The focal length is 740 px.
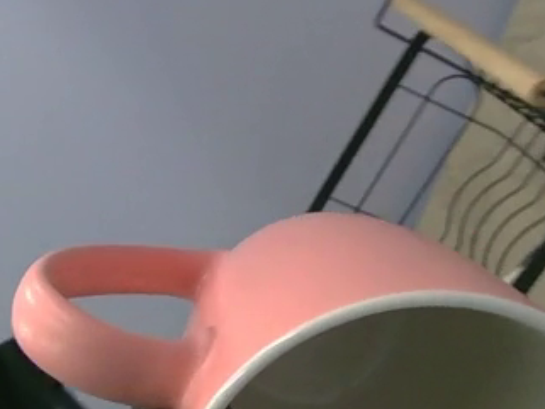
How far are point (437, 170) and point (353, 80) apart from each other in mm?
146

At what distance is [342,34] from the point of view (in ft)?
2.750

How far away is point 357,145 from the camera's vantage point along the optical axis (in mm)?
761

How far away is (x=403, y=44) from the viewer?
0.863 metres

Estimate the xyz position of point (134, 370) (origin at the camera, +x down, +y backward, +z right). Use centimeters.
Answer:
(2.8, -12.2, -2.3)

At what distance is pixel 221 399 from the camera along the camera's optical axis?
111 millimetres

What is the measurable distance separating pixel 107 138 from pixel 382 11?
317mm

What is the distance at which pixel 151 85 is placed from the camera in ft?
2.569

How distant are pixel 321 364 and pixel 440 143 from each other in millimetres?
738

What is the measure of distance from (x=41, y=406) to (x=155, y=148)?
43.4 centimetres

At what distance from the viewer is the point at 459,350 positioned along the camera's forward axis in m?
0.169

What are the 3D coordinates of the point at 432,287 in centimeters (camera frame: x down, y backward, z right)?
(1.3, -11.9, 2.5)

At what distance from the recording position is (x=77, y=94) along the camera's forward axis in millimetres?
760

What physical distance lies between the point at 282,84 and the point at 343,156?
0.120 m

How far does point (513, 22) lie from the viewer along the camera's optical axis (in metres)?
0.863

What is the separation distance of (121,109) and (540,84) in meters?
0.459

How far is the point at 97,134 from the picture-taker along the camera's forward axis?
2.539 feet

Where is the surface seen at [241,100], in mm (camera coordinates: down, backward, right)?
(-114, -817, -36)
